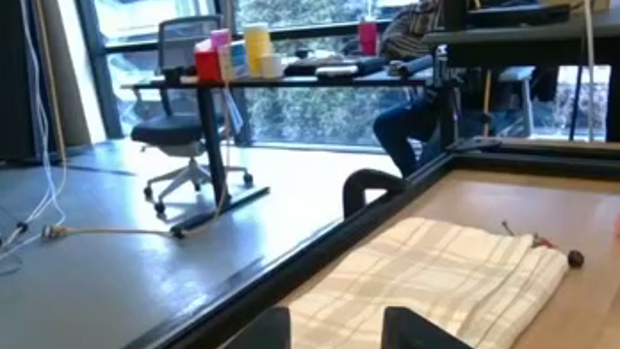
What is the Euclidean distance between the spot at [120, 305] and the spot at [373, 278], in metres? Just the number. 2.01
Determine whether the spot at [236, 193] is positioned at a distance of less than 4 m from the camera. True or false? True.
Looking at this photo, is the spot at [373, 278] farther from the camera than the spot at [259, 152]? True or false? False.
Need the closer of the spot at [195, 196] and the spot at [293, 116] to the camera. spot at [195, 196]
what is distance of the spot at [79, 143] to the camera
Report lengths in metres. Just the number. 4.54
